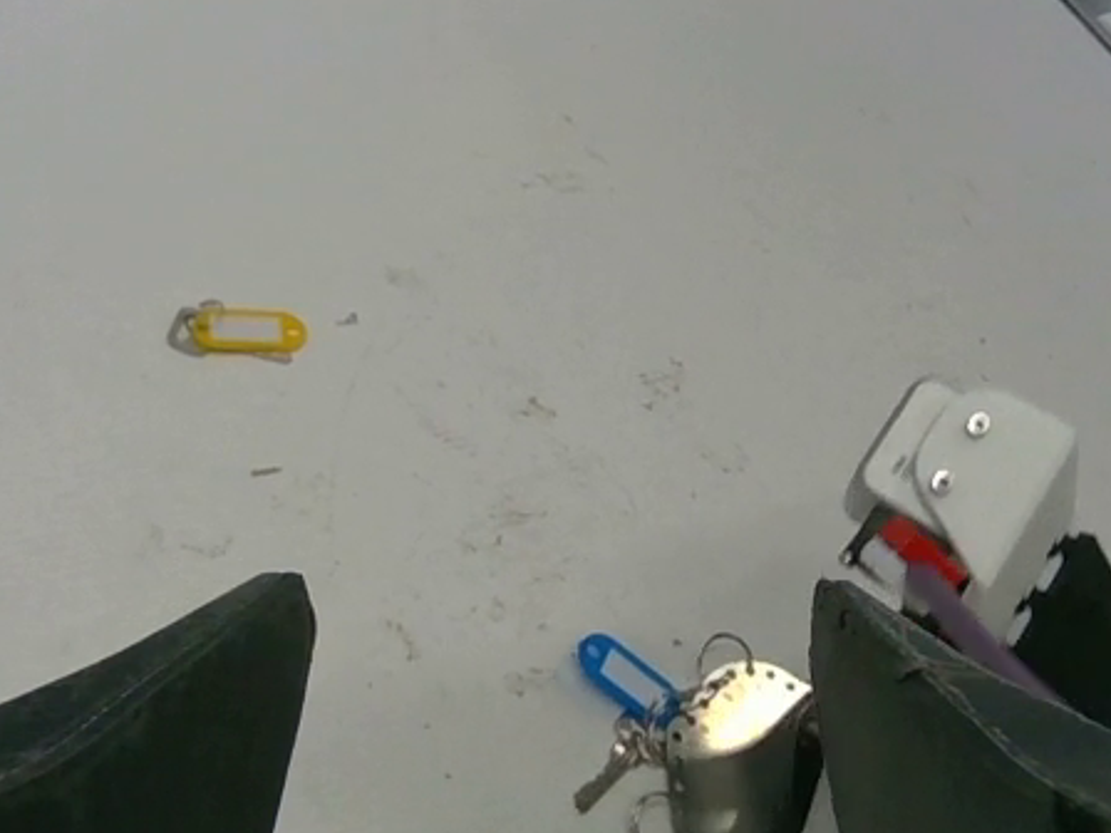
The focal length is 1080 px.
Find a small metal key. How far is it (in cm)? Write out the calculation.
Pixel: (633, 744)
Edge pixels: (599, 799), (642, 726)
Apparent size = sqrt((642 - 599)**2 + (799 - 726)**2) = 85 px
Real size ~ 3.3 cm
Distance from the camera = focal length * real size / apparent size = 1080 * 3.3 / 85 = 41.9 cm
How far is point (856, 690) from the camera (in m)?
0.123
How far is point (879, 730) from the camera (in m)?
0.113
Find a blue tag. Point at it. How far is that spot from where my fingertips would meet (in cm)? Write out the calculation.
Where the fingertips would meet: at (556, 596), depth ~ 14.9 cm
Blue tag: at (626, 678), depth ~ 42.0 cm
Forward = object depth - fingertip depth = 42.0 - 14.9 = 27.1 cm
Right of the fingertips ~ 1.8 cm
Down from the fingertips ~ 6.3 cm
Straight-line distance = sqrt(forward**2 + right**2 + down**2) = sqrt(27.1**2 + 1.8**2 + 6.3**2) = 27.9 cm
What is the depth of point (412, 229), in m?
0.543
